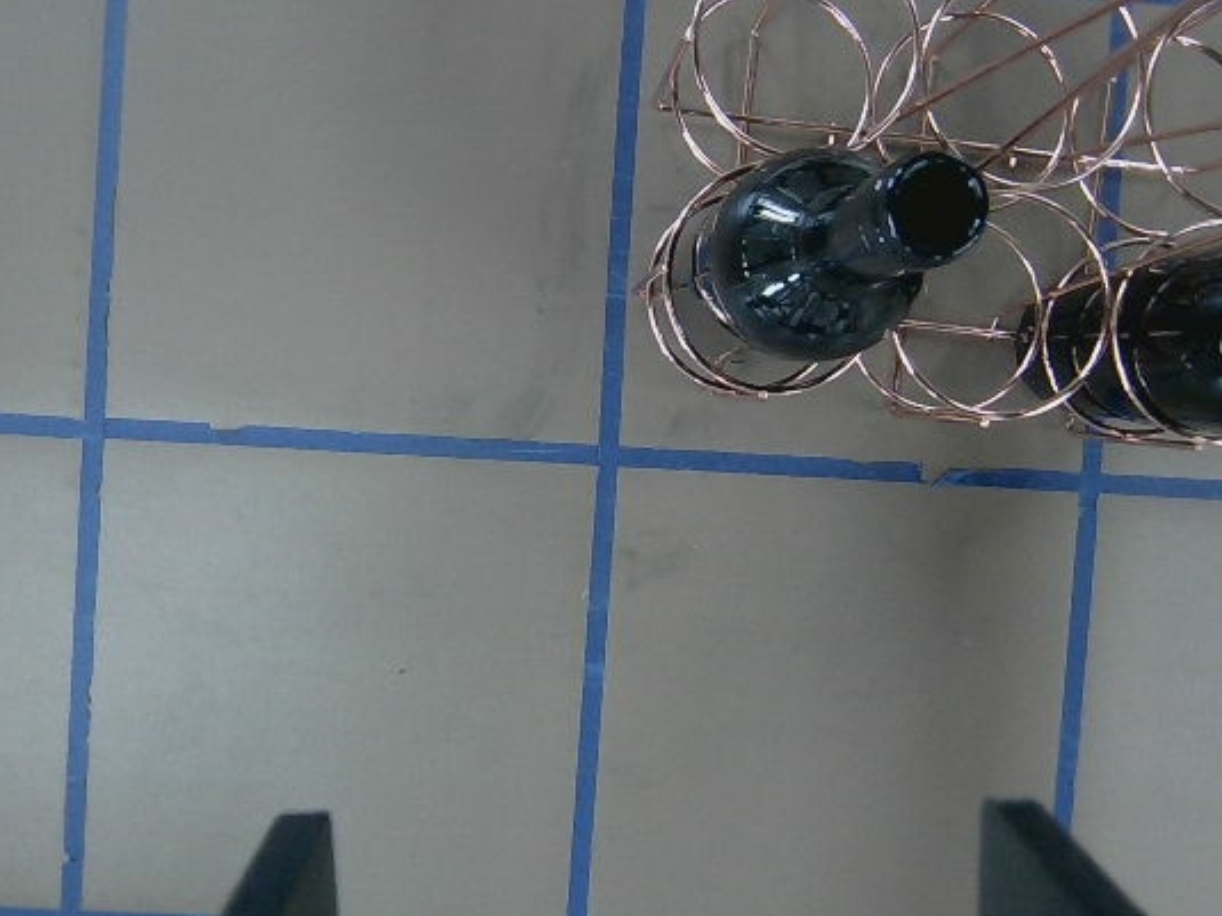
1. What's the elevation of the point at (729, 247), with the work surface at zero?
15.5 cm
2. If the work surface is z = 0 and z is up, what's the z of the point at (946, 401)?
1.7 cm
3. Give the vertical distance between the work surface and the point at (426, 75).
0.0 cm
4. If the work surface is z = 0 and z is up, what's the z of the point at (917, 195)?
25.3 cm
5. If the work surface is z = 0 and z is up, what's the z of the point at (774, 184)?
16.4 cm
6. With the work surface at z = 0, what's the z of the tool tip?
35.3 cm
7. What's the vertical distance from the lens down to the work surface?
50.9 cm
